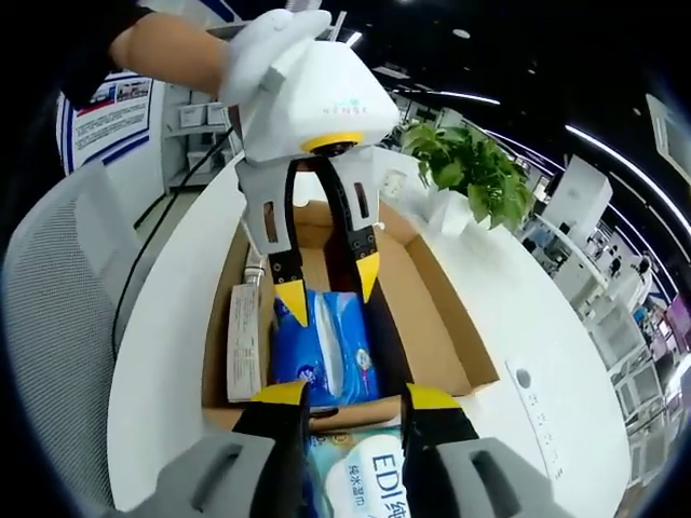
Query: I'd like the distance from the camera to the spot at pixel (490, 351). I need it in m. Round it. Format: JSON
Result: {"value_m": 0.32}
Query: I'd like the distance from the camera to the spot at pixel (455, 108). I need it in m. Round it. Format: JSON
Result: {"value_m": 4.56}
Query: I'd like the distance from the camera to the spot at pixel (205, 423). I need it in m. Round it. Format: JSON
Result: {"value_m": 0.15}
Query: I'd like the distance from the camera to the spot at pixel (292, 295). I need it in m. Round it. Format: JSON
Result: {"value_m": 0.15}
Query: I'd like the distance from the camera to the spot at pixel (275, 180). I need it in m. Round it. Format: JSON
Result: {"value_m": 0.12}
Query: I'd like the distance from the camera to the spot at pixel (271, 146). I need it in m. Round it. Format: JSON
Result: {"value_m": 0.08}
